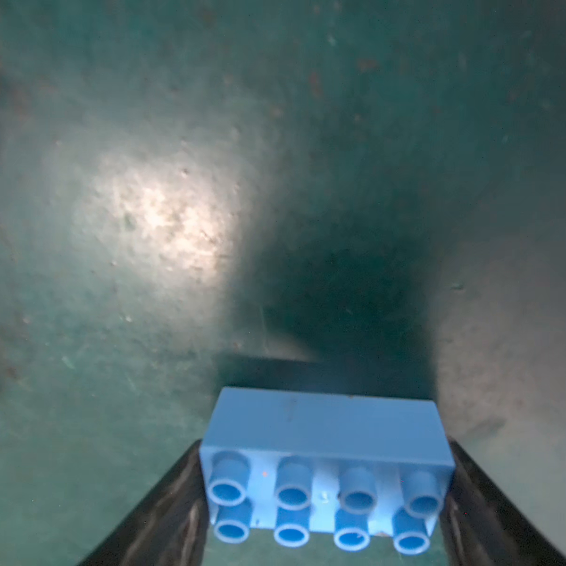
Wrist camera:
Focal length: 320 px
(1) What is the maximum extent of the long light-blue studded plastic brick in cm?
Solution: 6.2 cm
